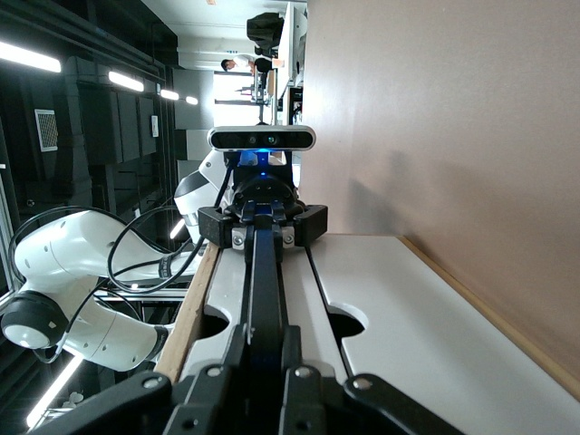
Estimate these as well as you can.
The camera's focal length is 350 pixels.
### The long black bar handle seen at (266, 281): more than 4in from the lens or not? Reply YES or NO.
YES.

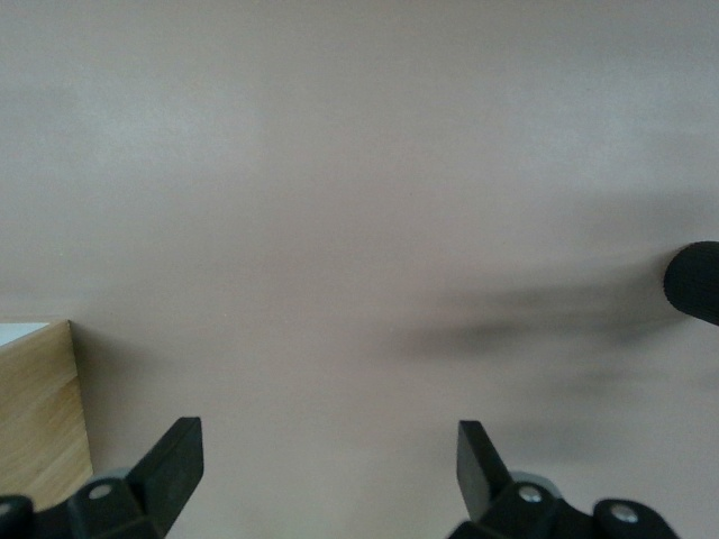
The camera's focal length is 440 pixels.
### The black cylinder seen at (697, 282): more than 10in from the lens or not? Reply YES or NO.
YES.

